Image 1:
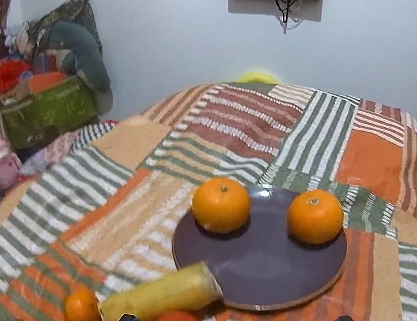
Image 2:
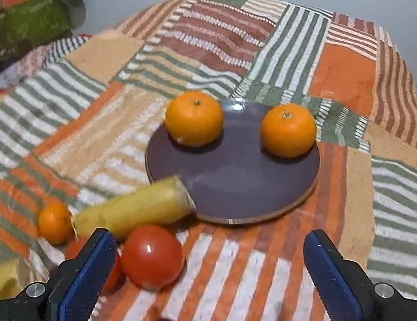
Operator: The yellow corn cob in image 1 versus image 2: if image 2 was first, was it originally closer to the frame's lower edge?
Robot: No
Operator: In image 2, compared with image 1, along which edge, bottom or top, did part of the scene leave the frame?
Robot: Top
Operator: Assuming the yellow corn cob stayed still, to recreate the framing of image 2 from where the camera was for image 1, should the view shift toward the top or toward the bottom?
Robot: Toward the bottom
